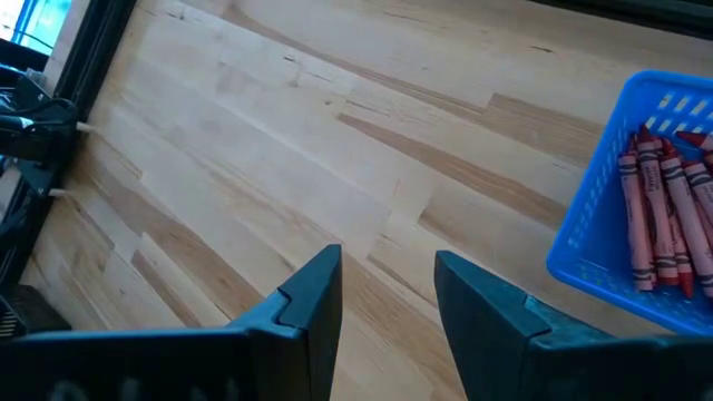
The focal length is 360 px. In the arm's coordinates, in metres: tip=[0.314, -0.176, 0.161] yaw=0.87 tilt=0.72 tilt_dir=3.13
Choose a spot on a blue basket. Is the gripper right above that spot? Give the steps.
Blue basket: pixel (664, 98)
Spot straight below the gripper: (494, 263)
Error right in the image ≈ 0.097 m
Error up in the image ≈ 0.084 m
Image right, in the arm's axes = (cos(yaw), sin(yaw)) = (cos(0.87), sin(0.87)) = (0.645, 0.764)
Image up, in the arm's axes = (-sin(yaw), cos(yaw)) = (-0.764, 0.645)
Move = error right · image right + error up · image up = 0.097 · (0.645, 0.764) + 0.084 · (-0.764, 0.645) = (-0.002, 0.128) m
New position = tip + move = (0.314, -0.176) + (-0.002, 0.128) = (0.312, -0.048) m
Length of the move = √((-0.002)² + 0.128²) = 0.128 m
Lined up (within 0.02 m)? 0.128 ≥ 0.02, so no
